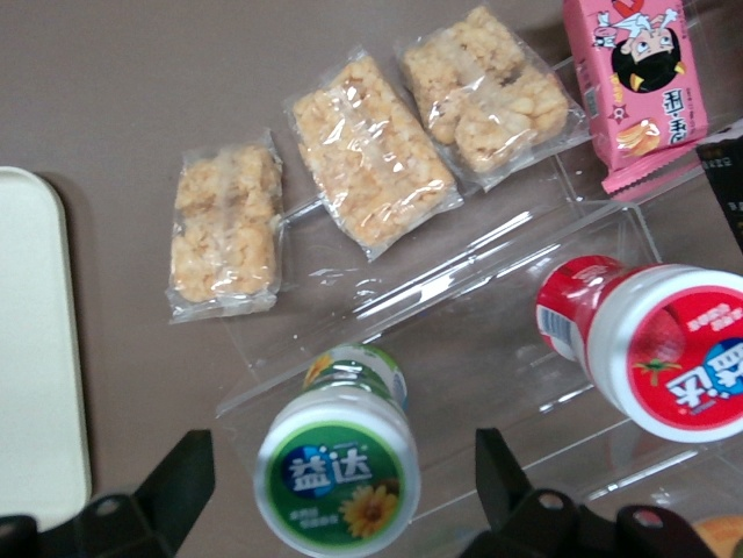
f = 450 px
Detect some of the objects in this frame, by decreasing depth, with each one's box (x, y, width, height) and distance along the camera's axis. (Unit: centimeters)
white plastic tray: [0, 167, 91, 363]; 33.3 cm
clear plastic tray: [378, 402, 365, 156]; 31.2 cm
clear plastic tray: [225, 158, 349, 224]; 30.9 cm
clear plastic tray: [219, 202, 439, 354]; 30.8 cm
wrapped rice cracker: [166, 135, 116, 188]; 26.1 cm
wrapped rice cracker: [288, 51, 174, 209]; 26.0 cm
wrapped rice cracker: [399, 6, 190, 185]; 24.7 cm
pink snack packet: [563, 0, 145, 195]; 22.2 cm

